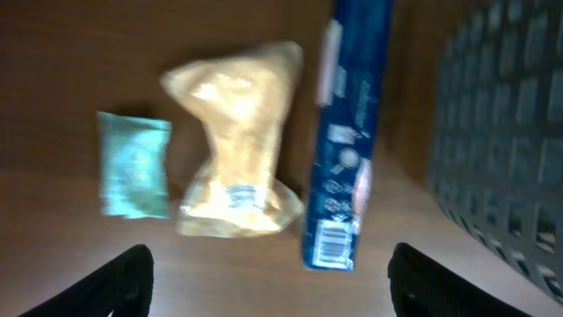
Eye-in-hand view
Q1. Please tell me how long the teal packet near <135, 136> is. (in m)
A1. I'd put the teal packet near <135, 136> at 0.114 meters.

